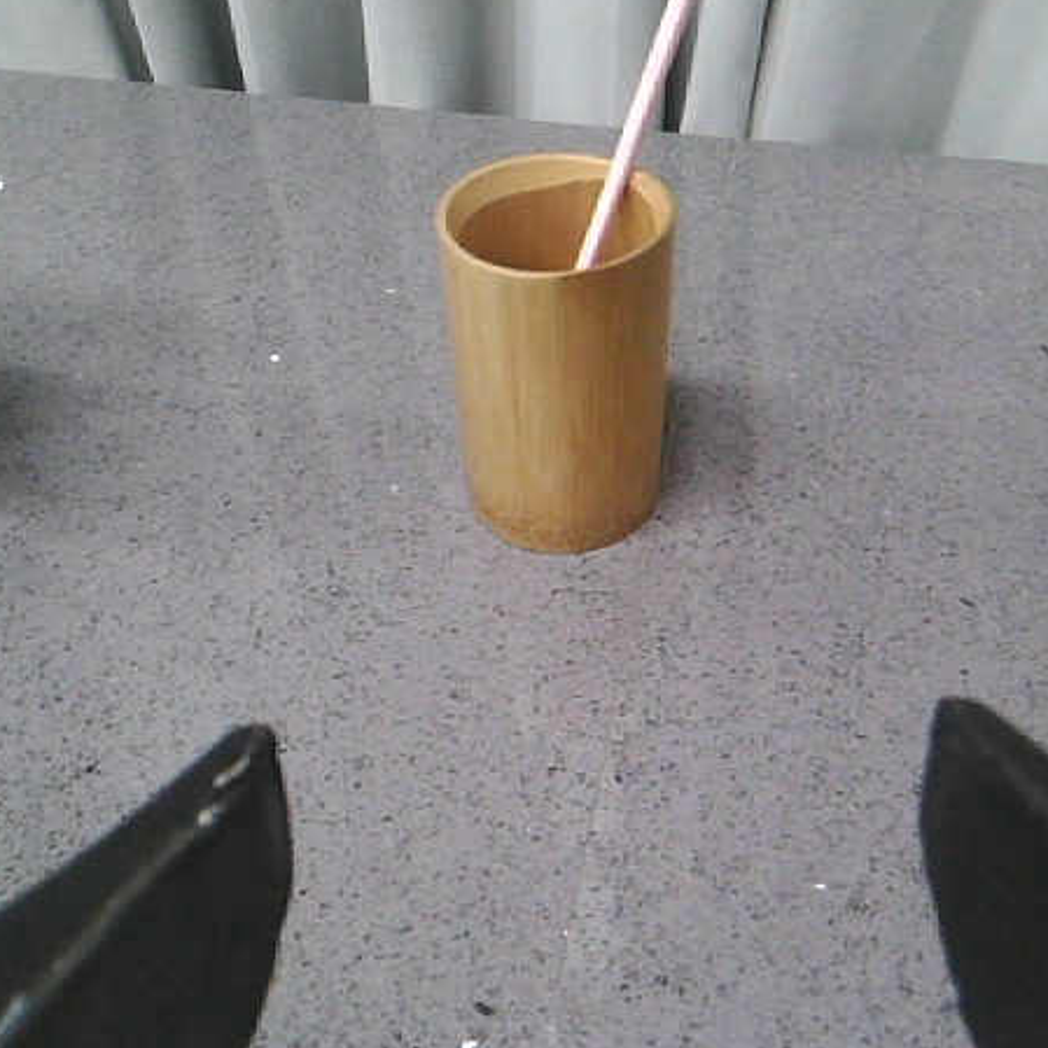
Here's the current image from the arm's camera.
**Question:** Verify: width of the tan bamboo cup > 10 cm?
**Answer:** No

**Question:** Figure out the length of the tan bamboo cup. Tell me briefly.
**Answer:** Somewhere around 14.7 cm.

**Question:** What's the length of the vector from the tan bamboo cup at (561,346) to the pale pink chopstick at (608,197)? Answer in a sentence.
**Answer:** I get 6.4 cm.

